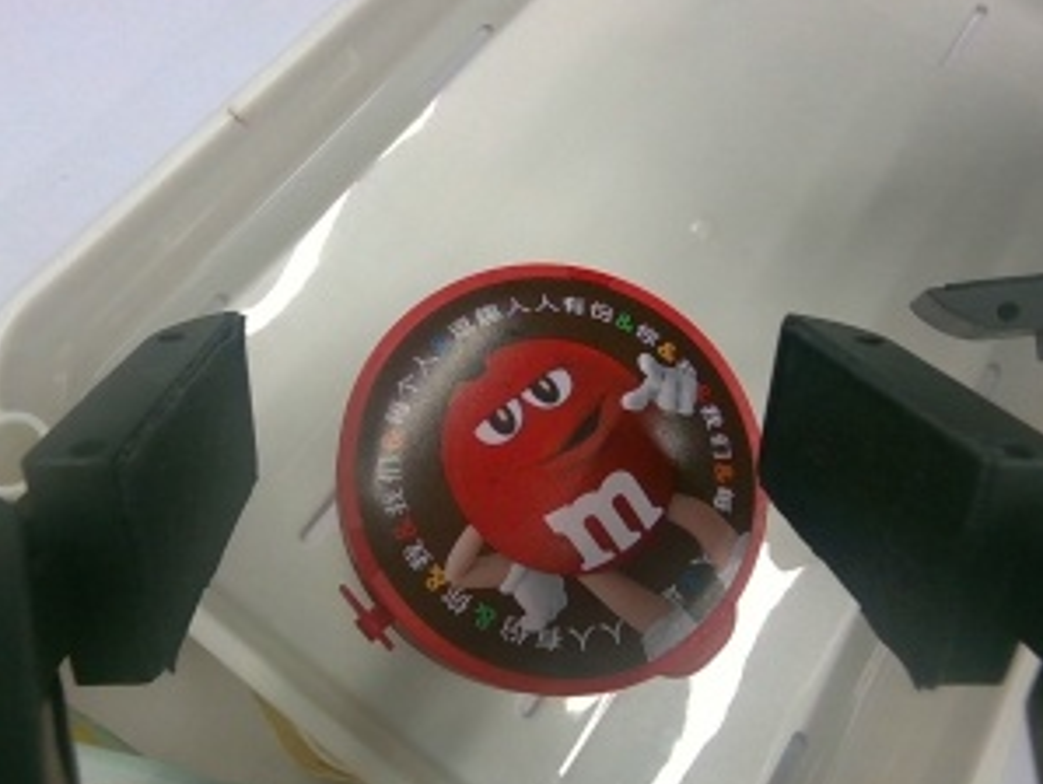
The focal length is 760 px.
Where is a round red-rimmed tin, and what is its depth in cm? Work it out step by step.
Location: (498, 365)
Opposite edges: (551, 267), (551, 694)
Apparent span = 694 - 267 = 427 px
Actual span ≈ 6.4 cm
Depth = focal length · actual span / apparent span = 760 · 6.4 / 427 = 11.4 cm
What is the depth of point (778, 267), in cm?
21.6
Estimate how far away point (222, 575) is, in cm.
17.4
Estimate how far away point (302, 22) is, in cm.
22.9
